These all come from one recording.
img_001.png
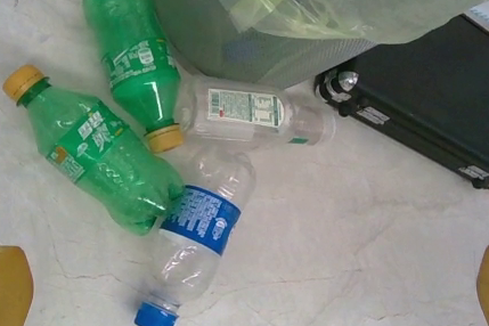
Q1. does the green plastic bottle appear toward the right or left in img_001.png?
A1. left

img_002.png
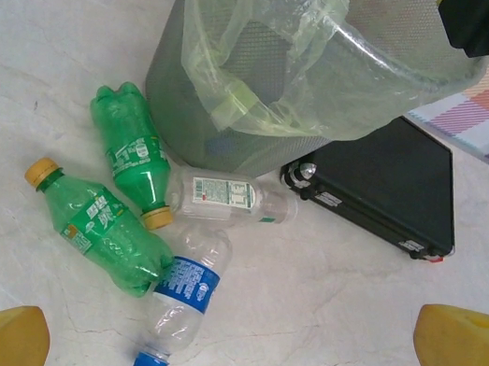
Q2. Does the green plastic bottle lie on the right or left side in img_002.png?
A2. left

